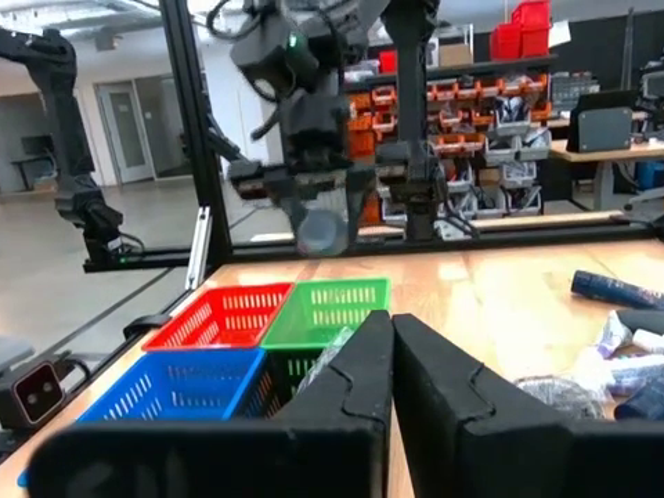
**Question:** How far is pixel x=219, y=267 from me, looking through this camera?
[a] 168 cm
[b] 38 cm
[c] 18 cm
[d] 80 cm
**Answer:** d

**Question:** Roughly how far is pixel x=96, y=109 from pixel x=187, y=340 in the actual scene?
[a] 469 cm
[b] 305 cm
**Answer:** a

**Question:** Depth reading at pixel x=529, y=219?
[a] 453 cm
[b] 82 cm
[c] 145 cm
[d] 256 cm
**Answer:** b

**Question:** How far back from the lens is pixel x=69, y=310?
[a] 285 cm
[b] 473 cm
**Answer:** a

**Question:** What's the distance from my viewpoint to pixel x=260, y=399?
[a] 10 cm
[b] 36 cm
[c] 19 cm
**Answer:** b

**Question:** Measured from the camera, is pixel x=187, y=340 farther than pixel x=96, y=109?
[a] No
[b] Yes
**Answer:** a

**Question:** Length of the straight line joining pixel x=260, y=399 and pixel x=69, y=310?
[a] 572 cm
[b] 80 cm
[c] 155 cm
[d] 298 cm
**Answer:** d

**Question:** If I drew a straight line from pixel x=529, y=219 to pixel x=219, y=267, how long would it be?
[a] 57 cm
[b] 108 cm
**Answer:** a

